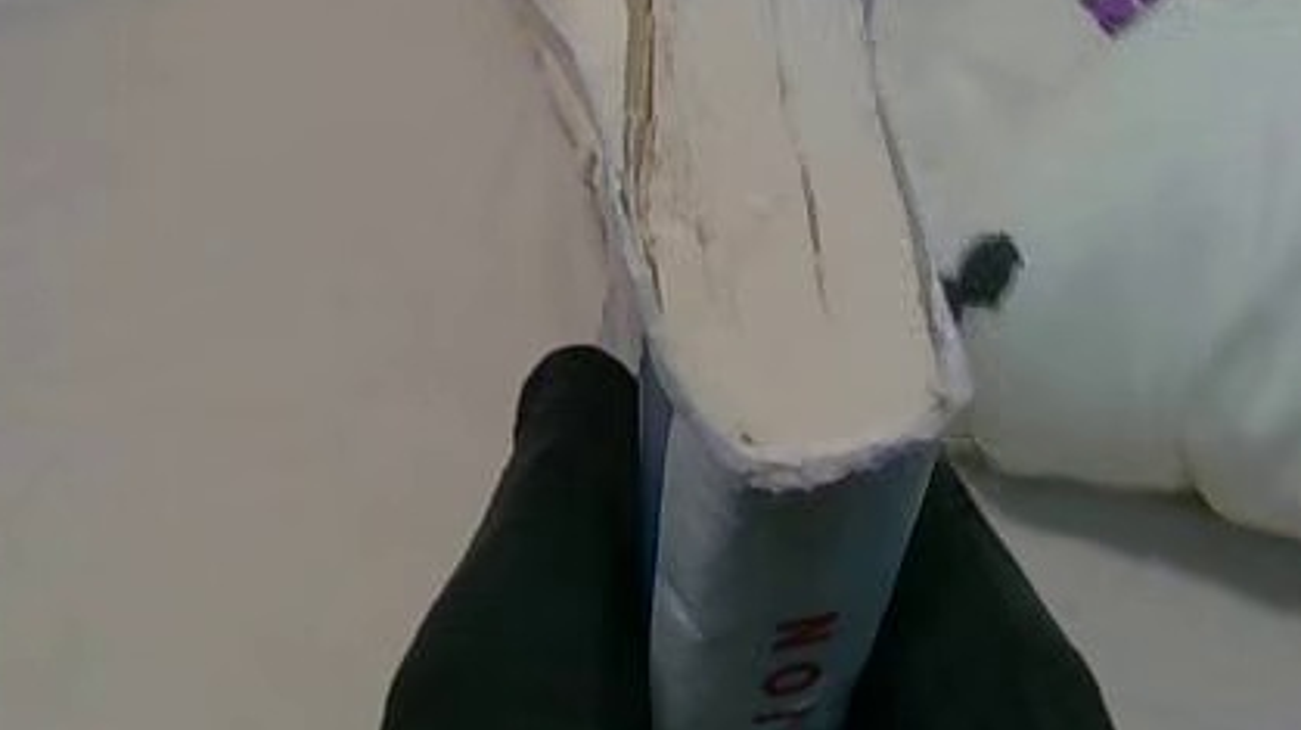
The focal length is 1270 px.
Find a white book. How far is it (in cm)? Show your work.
Location: (805, 383)
Opposite edges: (635, 288), (927, 276)
Span in pixels = sqrt((927 - 635)**2 + (288 - 276)**2) = 292 px
Physical span ~ 1.5 cm
Depth = focal length * physical span / span in pixels = 1270 * 1.5 / 292 = 6.5 cm
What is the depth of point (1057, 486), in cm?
36.2
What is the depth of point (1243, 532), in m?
0.34
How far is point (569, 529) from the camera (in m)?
0.07
